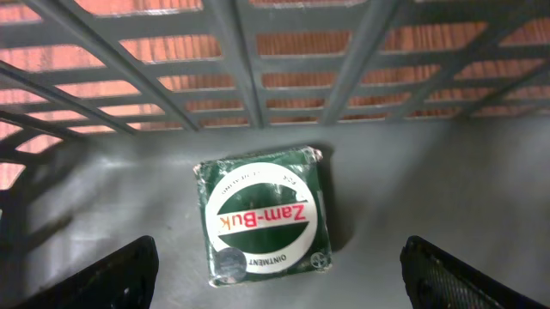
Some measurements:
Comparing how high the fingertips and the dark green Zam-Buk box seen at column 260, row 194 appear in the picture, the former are lower.
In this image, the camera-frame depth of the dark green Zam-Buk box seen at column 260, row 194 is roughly 14 cm.
